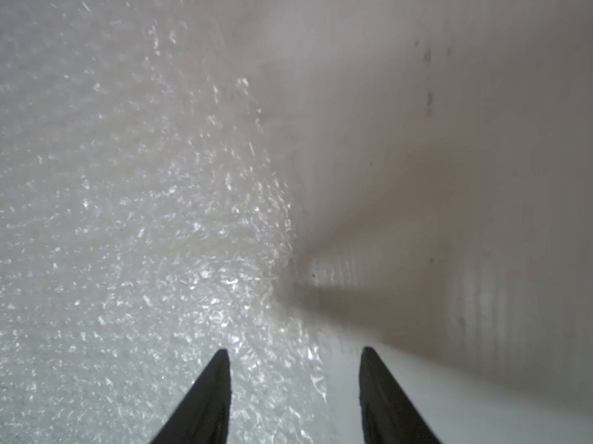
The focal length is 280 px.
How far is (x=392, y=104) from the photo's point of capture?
0.092 meters

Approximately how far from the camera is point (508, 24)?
3.15 inches

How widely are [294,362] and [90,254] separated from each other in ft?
0.382

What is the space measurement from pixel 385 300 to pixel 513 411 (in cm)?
5.6

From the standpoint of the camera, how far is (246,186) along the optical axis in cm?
11.2

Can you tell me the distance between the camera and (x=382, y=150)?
9.6 centimetres

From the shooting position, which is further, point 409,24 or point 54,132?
point 54,132

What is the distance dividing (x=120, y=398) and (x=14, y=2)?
0.655 ft

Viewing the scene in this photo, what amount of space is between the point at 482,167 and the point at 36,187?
207 mm

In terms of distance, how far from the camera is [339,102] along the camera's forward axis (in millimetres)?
96

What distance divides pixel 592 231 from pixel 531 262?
17mm

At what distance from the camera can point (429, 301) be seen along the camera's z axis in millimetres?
104

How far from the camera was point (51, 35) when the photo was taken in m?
0.121

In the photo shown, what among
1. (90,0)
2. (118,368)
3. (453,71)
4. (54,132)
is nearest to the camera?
(453,71)

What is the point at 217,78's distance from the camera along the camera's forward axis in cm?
10.4

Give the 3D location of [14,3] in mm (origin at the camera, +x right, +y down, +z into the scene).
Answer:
(-135, -97, 124)

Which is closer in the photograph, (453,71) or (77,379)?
(453,71)

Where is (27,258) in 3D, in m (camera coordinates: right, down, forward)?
(-0.158, 0.020, 0.159)

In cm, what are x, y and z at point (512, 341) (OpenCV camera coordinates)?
(7.4, 3.8, 10.0)

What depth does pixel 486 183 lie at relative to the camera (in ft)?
0.298

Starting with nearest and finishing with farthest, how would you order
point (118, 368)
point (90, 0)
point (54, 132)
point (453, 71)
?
1. point (453, 71)
2. point (90, 0)
3. point (54, 132)
4. point (118, 368)

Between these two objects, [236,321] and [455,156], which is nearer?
[455,156]

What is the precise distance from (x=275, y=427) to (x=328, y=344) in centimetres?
5.3
